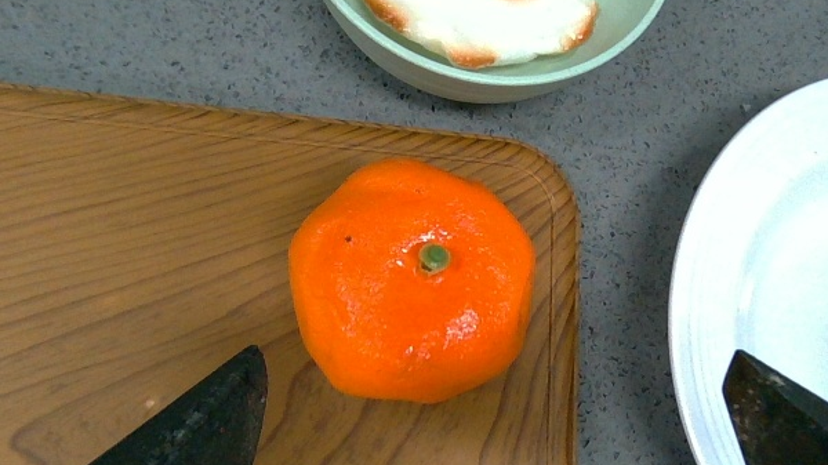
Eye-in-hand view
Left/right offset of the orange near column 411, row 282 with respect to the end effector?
Left by 1.8 cm.
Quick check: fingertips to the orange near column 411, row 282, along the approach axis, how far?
4.1 cm.
